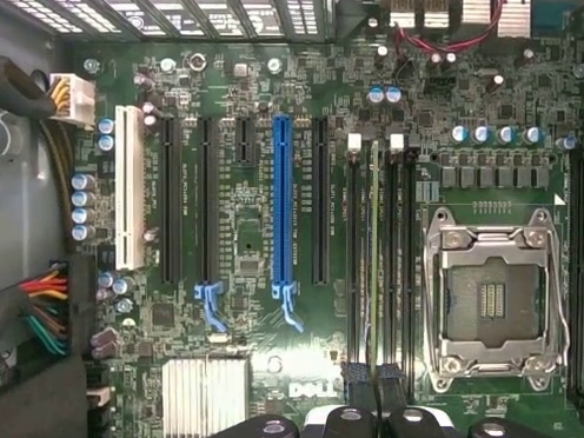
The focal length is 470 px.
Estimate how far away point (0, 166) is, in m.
0.21
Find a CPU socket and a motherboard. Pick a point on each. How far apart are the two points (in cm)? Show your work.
CPU socket: at (495, 323), depth ~ 26.0 cm
Motherboard: at (309, 211), depth ~ 26.0 cm
Difference in the image plane ~ 12.2 cm
Depth difference = 26.0 - 26.0 = 0.0 cm
Straight-line distance = sqrt(difference in the image plane**2 + depth difference**2) = sqrt(12.2**2 + 0.0**2) = 12.2 cm
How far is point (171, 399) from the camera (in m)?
0.25
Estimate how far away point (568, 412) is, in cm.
26.5
